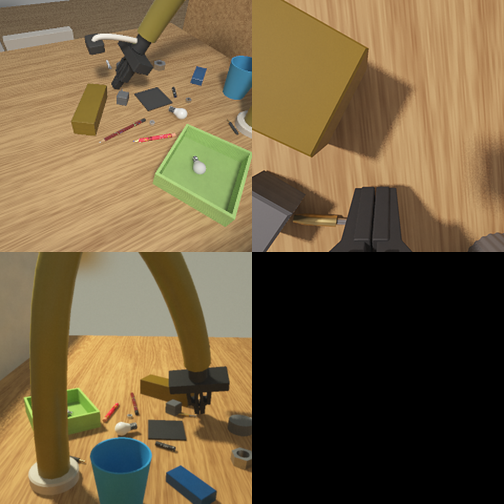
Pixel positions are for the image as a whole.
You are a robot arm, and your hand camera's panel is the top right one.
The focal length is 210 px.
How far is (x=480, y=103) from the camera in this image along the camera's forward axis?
150mm

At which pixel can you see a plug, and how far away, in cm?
[318, 220], 13.9 cm

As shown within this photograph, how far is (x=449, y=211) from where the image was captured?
0.153 meters

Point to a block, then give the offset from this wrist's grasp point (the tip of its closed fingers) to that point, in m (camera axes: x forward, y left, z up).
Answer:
(259, 212), offset (-0.023, 0.059, 0.003)

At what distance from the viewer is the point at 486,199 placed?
6.08 inches

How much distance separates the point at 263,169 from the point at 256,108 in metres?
0.063

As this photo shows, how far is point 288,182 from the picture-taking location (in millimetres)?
144

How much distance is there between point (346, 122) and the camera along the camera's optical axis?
0.144m

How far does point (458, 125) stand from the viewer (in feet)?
0.492

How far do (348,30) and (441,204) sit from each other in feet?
0.448

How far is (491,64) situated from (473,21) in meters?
0.033

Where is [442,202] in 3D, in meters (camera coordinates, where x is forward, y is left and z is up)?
(0.152, -0.047, -0.056)

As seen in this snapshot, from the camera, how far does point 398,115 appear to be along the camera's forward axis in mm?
147

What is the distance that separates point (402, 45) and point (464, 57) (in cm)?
4.5

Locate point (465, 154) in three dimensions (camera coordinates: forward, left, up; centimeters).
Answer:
(15.1, -6.3, -2.0)

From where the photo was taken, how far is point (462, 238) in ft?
0.507
